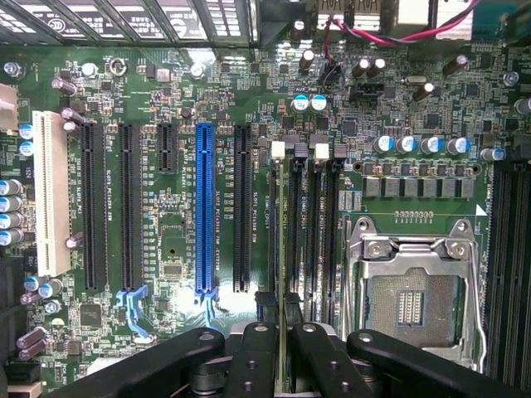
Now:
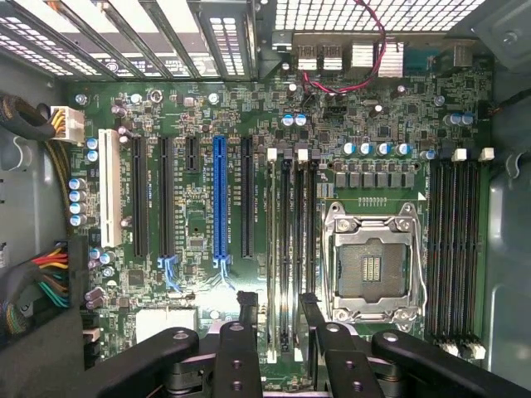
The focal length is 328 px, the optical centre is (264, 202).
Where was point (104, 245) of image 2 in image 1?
[42, 274]
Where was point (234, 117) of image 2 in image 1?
[226, 97]
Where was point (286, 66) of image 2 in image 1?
[300, 25]
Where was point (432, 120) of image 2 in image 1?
[499, 106]
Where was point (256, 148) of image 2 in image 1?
[256, 142]
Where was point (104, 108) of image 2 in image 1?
[46, 82]
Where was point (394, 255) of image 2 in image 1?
[442, 291]
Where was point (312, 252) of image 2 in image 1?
[330, 285]
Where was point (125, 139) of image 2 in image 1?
[72, 126]
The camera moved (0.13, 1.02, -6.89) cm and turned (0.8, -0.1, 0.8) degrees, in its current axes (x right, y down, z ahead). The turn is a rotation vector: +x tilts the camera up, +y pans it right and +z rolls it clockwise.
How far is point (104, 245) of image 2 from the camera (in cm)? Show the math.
Same point in image 1: (42, 274)
Lens distortion: small
Without the rotation = (42, 274) rotated by (-0.8, 0.1, -0.8) degrees = (43, 282)
Parallax in x = 43 − 104 = -61 px
Pixels from centre = 43 − 264 = -221 px
Depth = (focal length × move right − pixels from centre × move ahead) / parallax = (328 × 0.13 − (-221) × (-6.89)) / (-61) = (42.64 − 1522.69) / (-61) = -1480.05 / (-61) = 24.3 cm
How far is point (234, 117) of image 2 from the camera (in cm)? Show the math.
Same point in image 1: (226, 97)
Lens distortion: small
Without the rotation = (226, 97) rotated by (-0.8, 0.1, -0.8) degrees = (225, 103)
Parallax in y = 103 − 117 = -14 px
Pixels from centre = 103 − 202 = -99 px
Depth = (focal length × move down − pixels from centre × move ahead) / parallax = (328 × 1.02 − (-99) × (-6.89)) / (-14) = (334.56 − 682.11) / (-14) = -347.55 / (-14) = 24.8 cm
